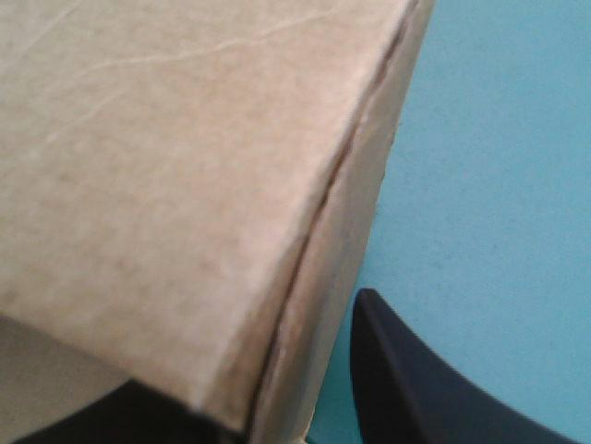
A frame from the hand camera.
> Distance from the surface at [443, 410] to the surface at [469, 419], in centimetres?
0.4 centimetres
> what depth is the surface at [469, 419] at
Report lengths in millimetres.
66 millimetres
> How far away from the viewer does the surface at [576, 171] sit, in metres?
0.265 metres
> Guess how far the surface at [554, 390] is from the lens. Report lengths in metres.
0.232 metres
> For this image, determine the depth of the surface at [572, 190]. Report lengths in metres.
0.262 metres
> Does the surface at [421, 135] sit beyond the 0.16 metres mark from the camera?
yes
